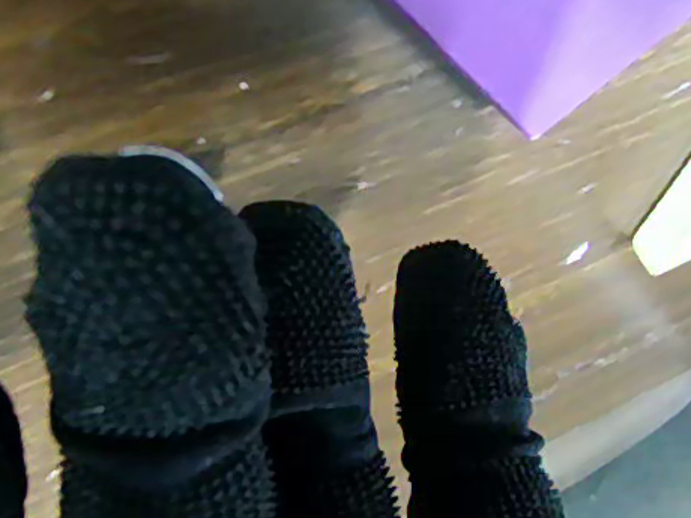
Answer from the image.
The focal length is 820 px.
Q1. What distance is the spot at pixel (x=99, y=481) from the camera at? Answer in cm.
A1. roughly 6.3 cm

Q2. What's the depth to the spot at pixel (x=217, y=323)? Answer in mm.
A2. roughly 59 mm

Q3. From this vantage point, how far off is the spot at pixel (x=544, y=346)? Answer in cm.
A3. roughly 28.5 cm

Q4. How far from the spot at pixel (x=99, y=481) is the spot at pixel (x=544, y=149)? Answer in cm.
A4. roughly 11.6 cm

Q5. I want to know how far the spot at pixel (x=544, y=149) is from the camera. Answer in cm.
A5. roughly 15.8 cm

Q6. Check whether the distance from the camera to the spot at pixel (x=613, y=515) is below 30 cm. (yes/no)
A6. no

